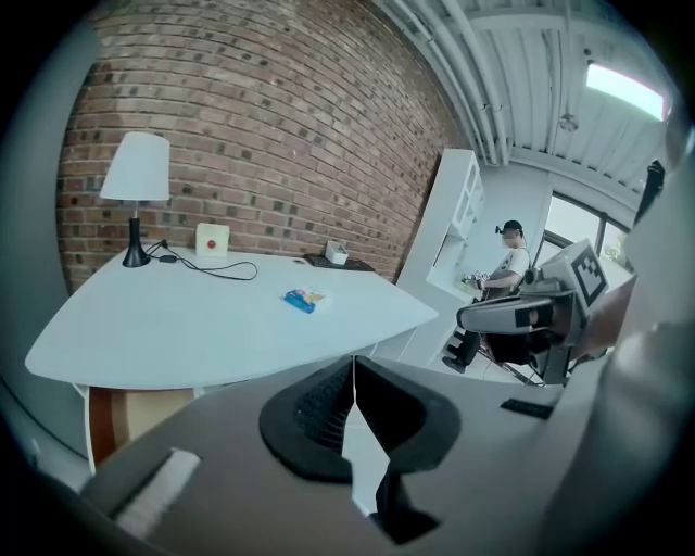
Range to pixel <262, 288>, in cm?
~45.1 centimeters.
Range to the packet located at <306, 299>, in cm?
~43.7 centimeters.
Range to pixel <313, 245>, in cm?
~88.3 centimeters.
Range to pixel <464, 212>, in cm?
~127.5 centimeters.
Range to pixel <396, 234>, in cm?
~130.8 centimeters.
Range to pixel <375, 207>, in cm?
~104.1 centimeters.
